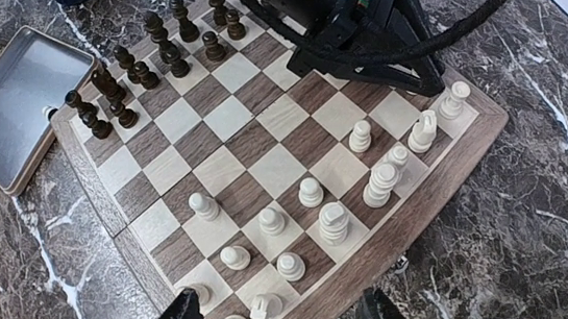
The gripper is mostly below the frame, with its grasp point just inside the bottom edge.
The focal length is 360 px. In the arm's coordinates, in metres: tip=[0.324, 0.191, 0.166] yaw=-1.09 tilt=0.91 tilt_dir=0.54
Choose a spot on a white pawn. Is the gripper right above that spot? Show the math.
White pawn: pixel (311, 194)
Where the gripper would land: (295, 297)
Gap right in the image ≈ 0.012 m
Gap up in the image ≈ 0.066 m
Image right, in the arm's axes = (cos(yaw), sin(yaw)) = (cos(-1.09), sin(-1.09)) = (0.462, -0.887)
Image up, in the arm's axes = (-sin(yaw), cos(yaw)) = (0.887, 0.462)
Move = gap right × image right + gap up × image up = 0.012 × (0.462, -0.887) + 0.066 × (0.887, 0.462) = (0.064, 0.020) m
Target = tip + move = (0.324, 0.191) + (0.064, 0.020) = (0.388, 0.211) m
Length of the move = √(0.064² + 0.020²) = 0.067 m
Lined up (within 0.02 m)? 0.067 ≥ 0.02, so no
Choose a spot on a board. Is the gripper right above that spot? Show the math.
Board: pixel (233, 131)
Where the gripper would land: (295, 297)
Gap right in the image ≈ -0.044 m
Gap up in the image ≈ 0.119 m
Image right, in the arm's axes = (cos(yaw), sin(yaw)) = (cos(-1.09), sin(-1.09)) = (0.462, -0.887)
Image up, in the arm's axes = (-sin(yaw), cos(yaw)) = (0.887, 0.462)
Move = gap right × image right + gap up × image up = -0.044 × (0.462, -0.887) + 0.119 × (0.887, 0.462) = (0.085, 0.094) m
Target = tip + move = (0.324, 0.191) + (0.085, 0.094) = (0.409, 0.285) m
Length of the move = √(0.085² + 0.094²) = 0.127 m
Lined up (within 0.02 m)? 0.127 ≥ 0.02, so no
